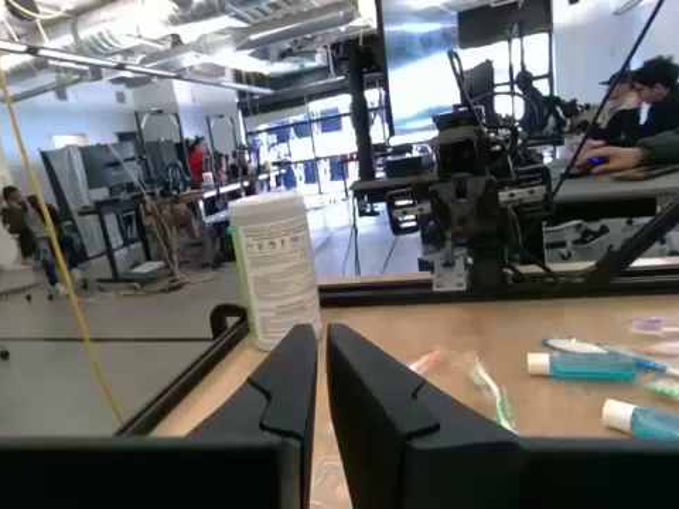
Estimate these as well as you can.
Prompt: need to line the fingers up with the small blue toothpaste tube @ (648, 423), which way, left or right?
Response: Right.

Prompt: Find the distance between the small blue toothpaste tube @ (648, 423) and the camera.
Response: 36 cm.

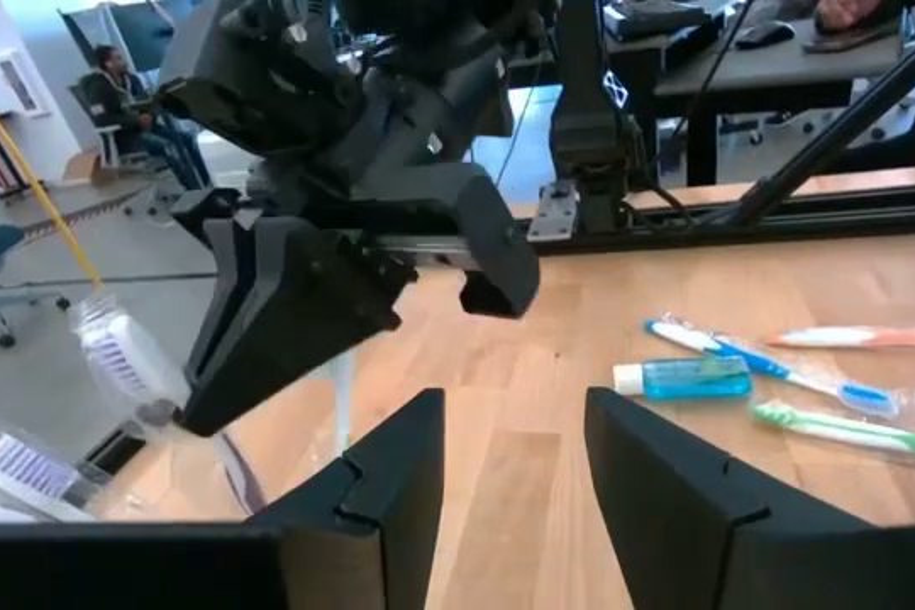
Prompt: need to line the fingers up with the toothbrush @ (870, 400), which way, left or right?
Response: Right.

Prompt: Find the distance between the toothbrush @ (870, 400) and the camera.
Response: 34 cm.

